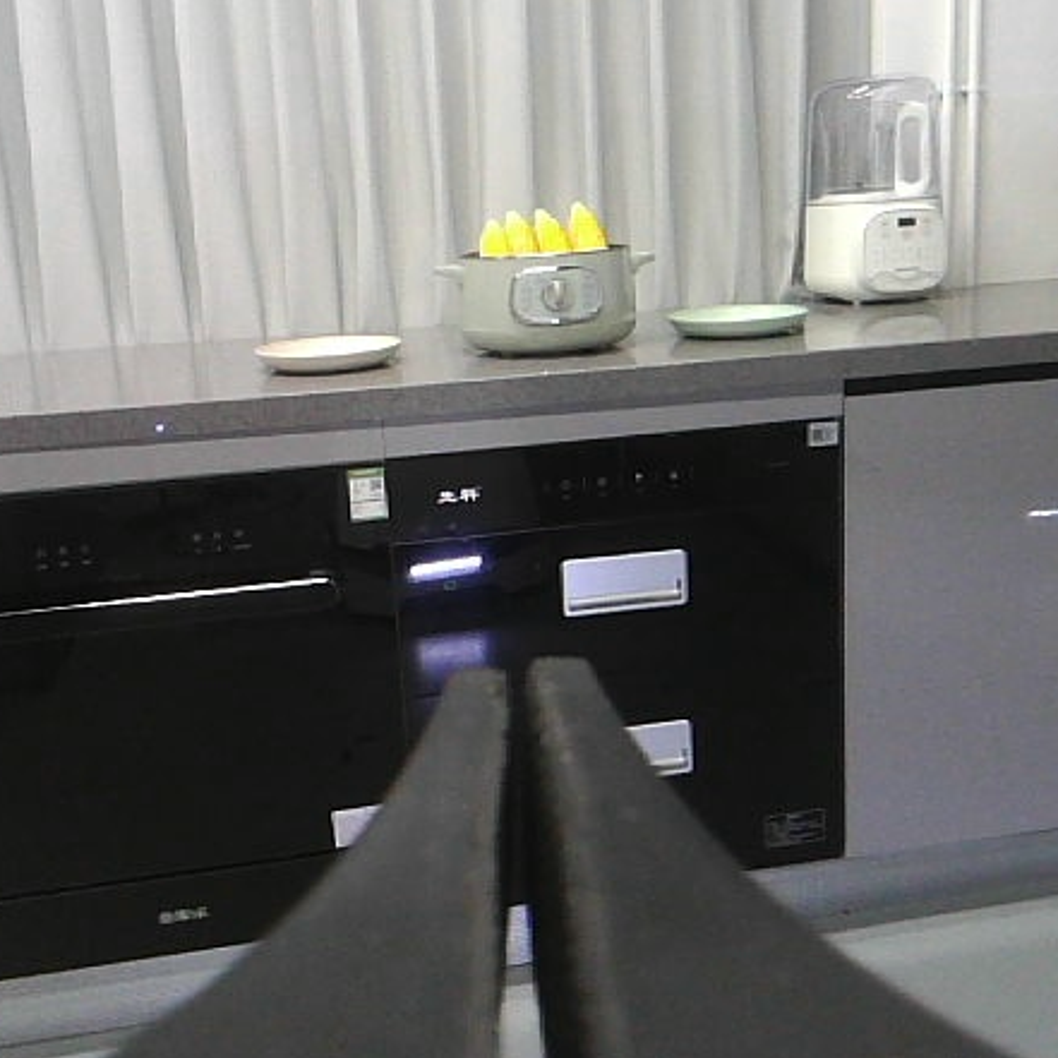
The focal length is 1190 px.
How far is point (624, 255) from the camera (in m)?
1.574
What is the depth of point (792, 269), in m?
2.093
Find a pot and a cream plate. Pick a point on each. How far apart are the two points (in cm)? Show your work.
Pot: at (552, 303), depth ~ 151.0 cm
Cream plate: at (308, 353), depth ~ 164.3 cm
Gap across the image ~ 33.7 cm
Depth gap = 164.3 - 151.0 = 13.3 cm
Total distance = sqrt(gap across the image**2 + depth gap**2) = sqrt(33.7**2 + 13.3**2) = 36.2 cm
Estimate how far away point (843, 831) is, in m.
1.650
